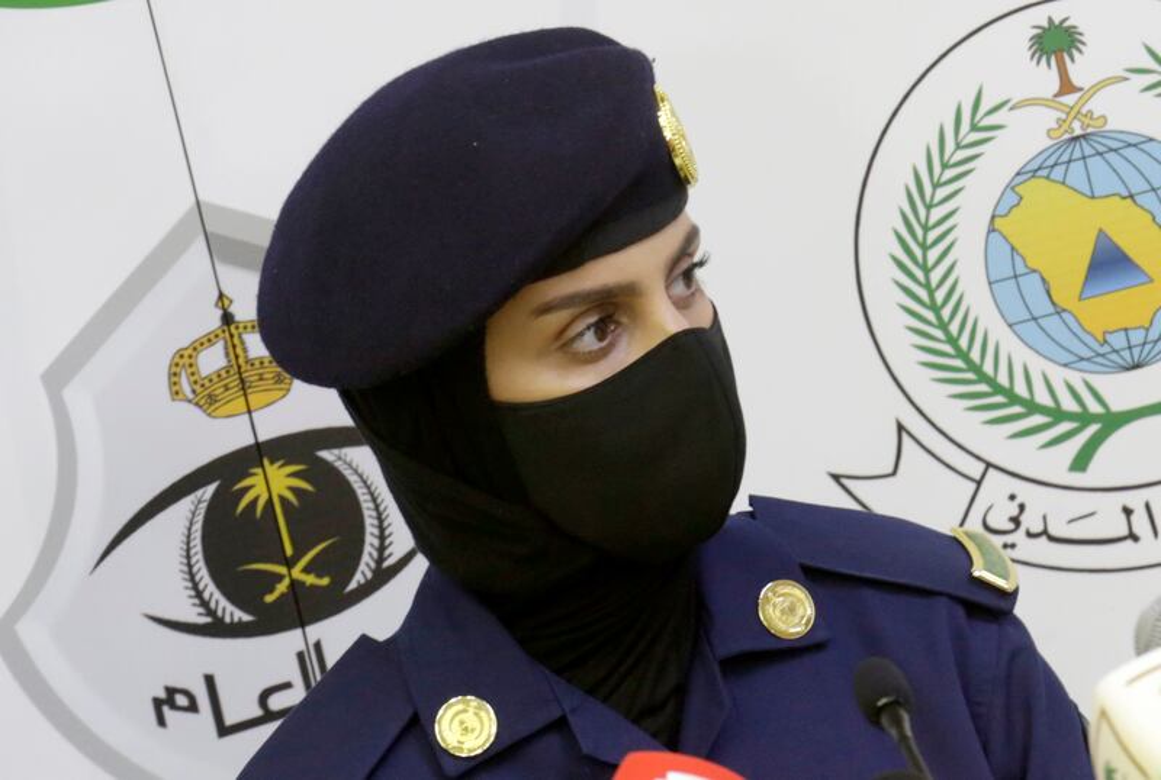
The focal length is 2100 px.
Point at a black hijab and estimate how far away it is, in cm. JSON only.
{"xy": [526, 547], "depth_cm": 99.0}
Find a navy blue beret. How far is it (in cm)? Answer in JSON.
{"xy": [463, 197], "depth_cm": 94.3}
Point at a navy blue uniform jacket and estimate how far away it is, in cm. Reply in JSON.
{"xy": [723, 682], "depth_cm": 101.3}
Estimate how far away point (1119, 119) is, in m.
1.327
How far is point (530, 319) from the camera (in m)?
0.971
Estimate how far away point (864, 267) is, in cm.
134.7
